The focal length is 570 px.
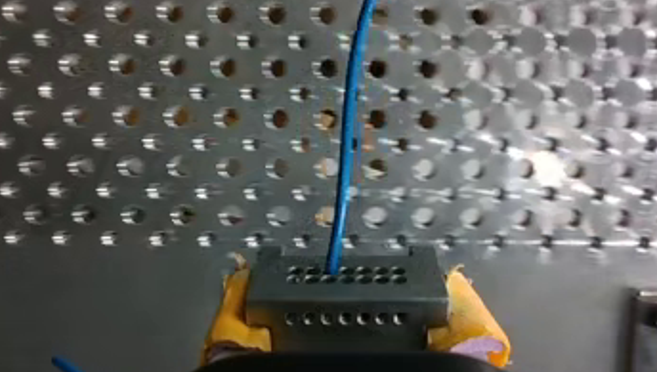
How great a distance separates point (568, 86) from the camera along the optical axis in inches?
9.06

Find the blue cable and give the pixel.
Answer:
(348, 132)

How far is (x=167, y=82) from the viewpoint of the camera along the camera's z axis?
9.14 inches

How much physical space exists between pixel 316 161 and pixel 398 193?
3.6 cm

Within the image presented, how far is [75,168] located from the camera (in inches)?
9.29

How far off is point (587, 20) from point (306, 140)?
4.70 inches

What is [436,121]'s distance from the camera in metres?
0.232

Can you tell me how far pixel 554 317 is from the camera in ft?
0.788

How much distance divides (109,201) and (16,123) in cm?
4.7

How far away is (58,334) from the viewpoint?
244 millimetres

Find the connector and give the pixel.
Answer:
[346,289]

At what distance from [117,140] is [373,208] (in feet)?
0.352

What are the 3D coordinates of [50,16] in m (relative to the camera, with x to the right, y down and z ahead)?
(-0.108, -0.066, 0.230)

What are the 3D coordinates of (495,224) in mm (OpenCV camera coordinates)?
(69, 16, 236)

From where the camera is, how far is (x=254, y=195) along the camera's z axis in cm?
23.7

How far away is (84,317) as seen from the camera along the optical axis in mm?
243
